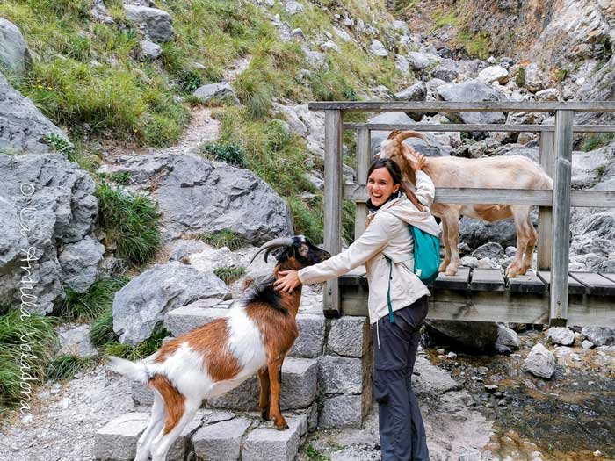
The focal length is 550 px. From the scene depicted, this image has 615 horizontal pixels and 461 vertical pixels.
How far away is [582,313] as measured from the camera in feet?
14.5

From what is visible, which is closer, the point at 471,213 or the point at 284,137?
the point at 471,213

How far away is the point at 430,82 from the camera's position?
2059 centimetres

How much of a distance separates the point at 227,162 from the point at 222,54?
5.03 m

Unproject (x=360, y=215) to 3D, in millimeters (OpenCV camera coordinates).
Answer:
(508, -143, 5238)

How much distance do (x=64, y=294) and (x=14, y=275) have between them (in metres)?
0.62

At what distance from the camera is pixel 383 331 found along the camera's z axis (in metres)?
3.60

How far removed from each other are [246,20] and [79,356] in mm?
12152

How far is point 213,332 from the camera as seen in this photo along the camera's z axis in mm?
3820

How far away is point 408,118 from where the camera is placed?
13.3 m

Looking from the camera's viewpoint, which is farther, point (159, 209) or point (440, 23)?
point (440, 23)

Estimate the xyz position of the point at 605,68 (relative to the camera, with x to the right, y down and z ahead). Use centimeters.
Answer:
(840, -456, 1543)

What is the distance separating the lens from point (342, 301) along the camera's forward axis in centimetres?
478

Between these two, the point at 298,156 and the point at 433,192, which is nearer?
the point at 433,192

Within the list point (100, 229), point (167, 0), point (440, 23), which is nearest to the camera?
point (100, 229)

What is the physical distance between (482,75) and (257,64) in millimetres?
11402

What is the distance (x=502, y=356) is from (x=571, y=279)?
2.69 metres

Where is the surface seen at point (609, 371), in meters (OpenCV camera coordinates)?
(3.52, 1.65, 6.38)

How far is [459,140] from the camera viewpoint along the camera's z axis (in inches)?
606

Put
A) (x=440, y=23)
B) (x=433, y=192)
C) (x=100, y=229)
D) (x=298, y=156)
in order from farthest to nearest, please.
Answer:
(x=440, y=23)
(x=298, y=156)
(x=100, y=229)
(x=433, y=192)

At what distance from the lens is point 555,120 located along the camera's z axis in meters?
4.26

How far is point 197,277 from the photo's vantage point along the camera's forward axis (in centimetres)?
576

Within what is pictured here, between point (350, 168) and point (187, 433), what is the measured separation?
8873mm
